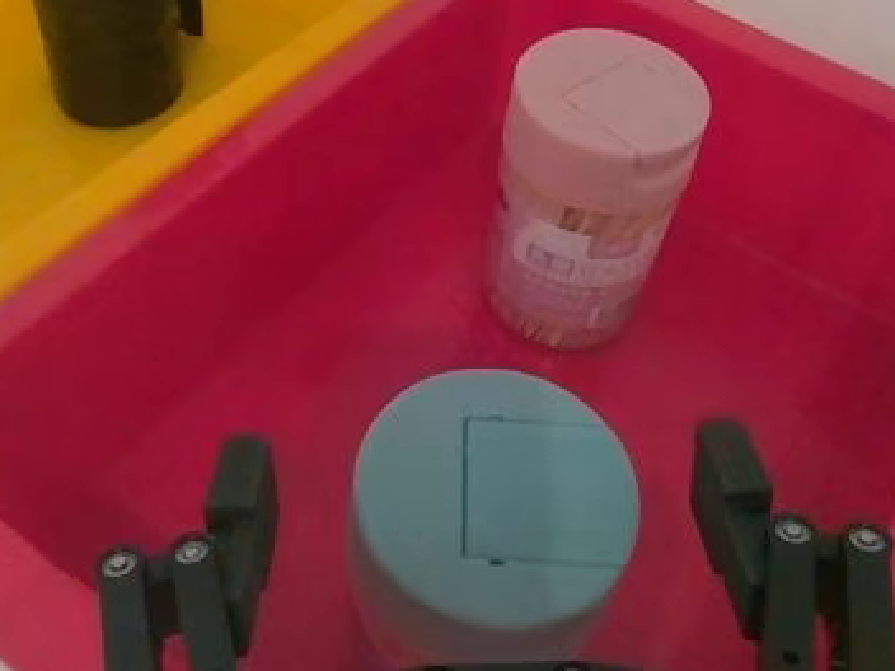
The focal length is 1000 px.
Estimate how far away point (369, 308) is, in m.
0.294
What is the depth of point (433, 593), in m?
0.156
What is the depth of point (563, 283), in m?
0.264
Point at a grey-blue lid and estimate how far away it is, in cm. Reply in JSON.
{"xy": [494, 481], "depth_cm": 16.8}
